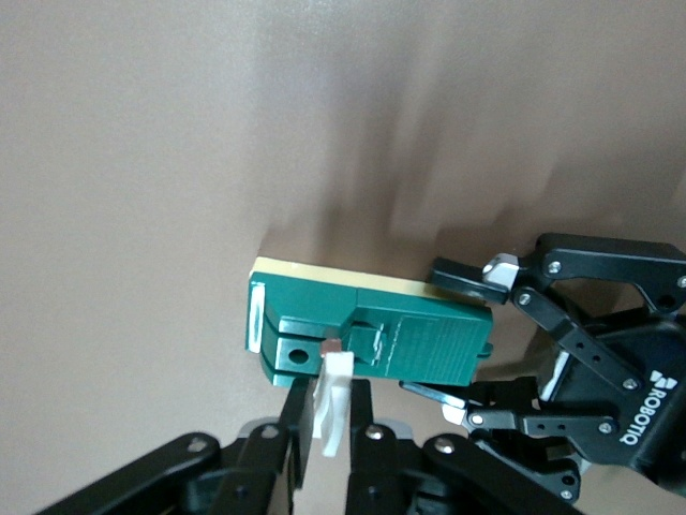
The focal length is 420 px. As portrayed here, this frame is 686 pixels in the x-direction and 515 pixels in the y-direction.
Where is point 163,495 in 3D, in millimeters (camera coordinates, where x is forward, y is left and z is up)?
(98, 43, -56)

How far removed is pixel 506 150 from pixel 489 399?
0.424 feet

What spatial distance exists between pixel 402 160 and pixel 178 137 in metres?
0.102

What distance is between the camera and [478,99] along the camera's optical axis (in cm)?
17.9

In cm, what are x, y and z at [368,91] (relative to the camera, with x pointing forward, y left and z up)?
(17.8, -1.0, 7.2)

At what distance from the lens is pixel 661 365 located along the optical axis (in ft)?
0.579

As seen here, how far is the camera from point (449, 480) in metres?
0.102

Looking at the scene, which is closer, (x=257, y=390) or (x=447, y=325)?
(x=447, y=325)

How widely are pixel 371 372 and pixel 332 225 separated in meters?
0.075

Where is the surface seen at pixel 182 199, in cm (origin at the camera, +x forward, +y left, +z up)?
(19.9, 7.8, 2.9)

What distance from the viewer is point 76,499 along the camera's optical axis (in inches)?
3.63

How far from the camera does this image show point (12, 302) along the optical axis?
225 mm

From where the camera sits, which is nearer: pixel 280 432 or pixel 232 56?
pixel 280 432

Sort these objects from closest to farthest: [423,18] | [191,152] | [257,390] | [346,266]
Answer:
[423,18], [191,152], [346,266], [257,390]

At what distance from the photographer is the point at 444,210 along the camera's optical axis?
0.658ft

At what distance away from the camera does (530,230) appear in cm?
20.4

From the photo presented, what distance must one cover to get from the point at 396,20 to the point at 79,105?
14.1cm

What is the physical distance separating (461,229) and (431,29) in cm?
8.9

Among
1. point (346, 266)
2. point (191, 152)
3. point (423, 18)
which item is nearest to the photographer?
point (423, 18)

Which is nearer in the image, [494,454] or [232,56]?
[232,56]

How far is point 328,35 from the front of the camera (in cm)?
16.9

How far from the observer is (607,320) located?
18.9 centimetres

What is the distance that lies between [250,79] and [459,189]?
10.6 centimetres
